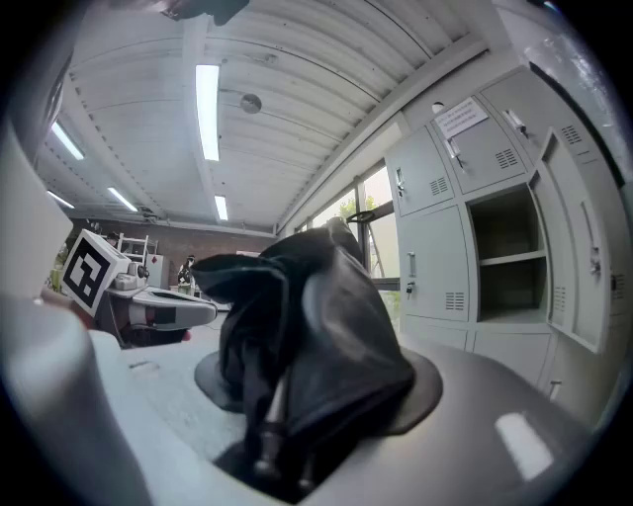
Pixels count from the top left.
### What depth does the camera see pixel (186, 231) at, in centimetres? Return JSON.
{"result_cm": 352.7}

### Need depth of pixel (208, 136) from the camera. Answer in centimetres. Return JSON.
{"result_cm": 121.5}

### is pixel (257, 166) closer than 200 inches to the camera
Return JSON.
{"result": true}

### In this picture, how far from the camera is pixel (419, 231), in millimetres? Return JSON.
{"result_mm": 564}

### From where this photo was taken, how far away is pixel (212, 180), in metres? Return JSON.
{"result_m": 2.437}

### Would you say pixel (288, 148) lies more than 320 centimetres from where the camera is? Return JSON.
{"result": false}

